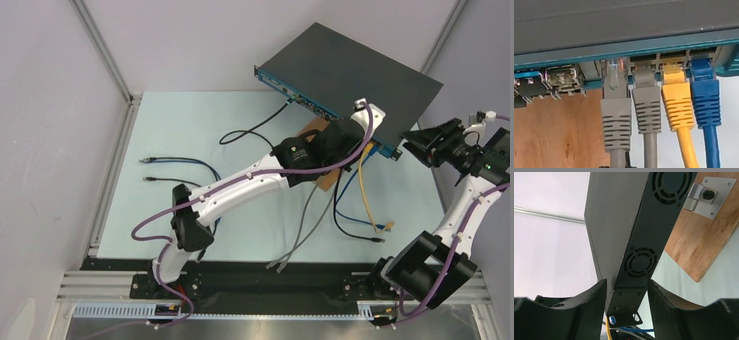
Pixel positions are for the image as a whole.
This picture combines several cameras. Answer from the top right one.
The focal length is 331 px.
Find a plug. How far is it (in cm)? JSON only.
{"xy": [617, 118], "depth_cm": 14.0}
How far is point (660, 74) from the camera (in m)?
0.170
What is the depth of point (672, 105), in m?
0.157
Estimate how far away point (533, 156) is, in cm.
44.1
